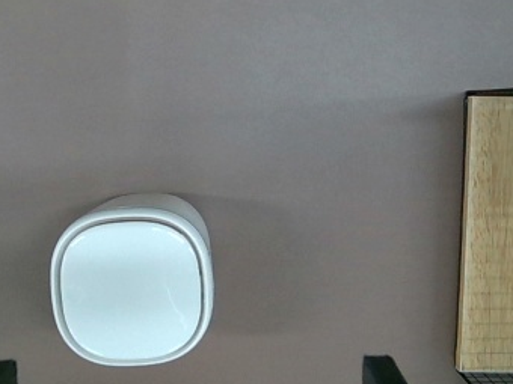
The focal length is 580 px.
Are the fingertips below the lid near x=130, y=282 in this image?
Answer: yes
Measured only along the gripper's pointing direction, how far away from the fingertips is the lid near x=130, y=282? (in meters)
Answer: 0.310
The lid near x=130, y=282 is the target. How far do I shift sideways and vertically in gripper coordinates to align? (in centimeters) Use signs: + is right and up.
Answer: [-7.6, -9.2]
